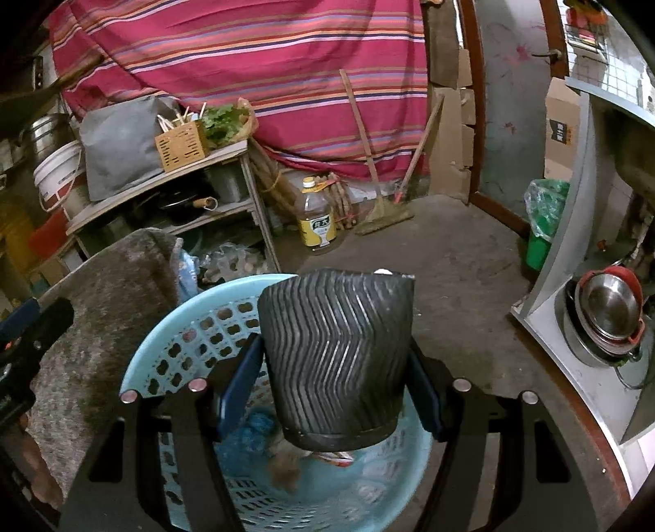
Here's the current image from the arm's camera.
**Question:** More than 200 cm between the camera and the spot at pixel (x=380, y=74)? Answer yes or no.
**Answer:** no

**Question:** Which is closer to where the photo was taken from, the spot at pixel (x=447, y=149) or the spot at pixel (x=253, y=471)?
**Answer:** the spot at pixel (x=253, y=471)

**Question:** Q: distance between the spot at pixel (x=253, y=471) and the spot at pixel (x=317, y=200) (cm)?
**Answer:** The distance is about 96 cm.

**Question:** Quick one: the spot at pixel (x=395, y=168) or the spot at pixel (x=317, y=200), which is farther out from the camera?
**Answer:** The spot at pixel (x=395, y=168), it's more distant.

